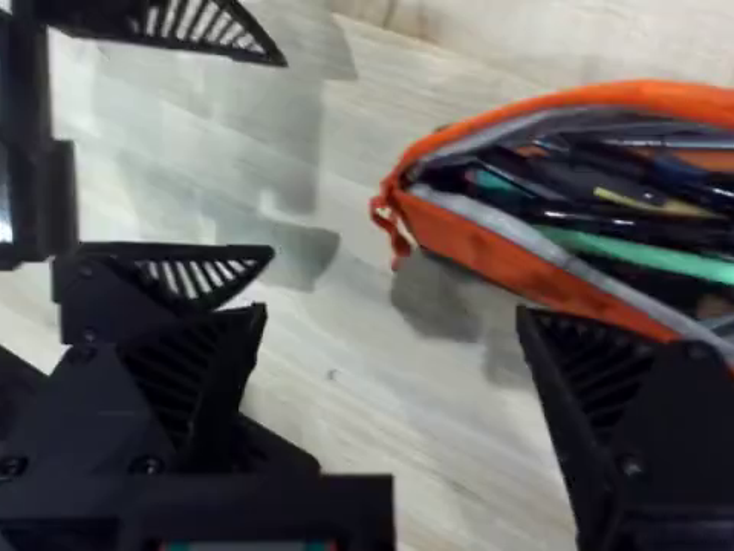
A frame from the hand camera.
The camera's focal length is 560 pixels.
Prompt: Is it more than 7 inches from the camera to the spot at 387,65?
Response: yes

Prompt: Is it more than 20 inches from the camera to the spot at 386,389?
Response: no

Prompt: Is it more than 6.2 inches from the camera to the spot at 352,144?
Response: yes

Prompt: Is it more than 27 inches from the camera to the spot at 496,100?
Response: no

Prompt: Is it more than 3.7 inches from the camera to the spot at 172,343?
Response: yes

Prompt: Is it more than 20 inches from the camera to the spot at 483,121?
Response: no

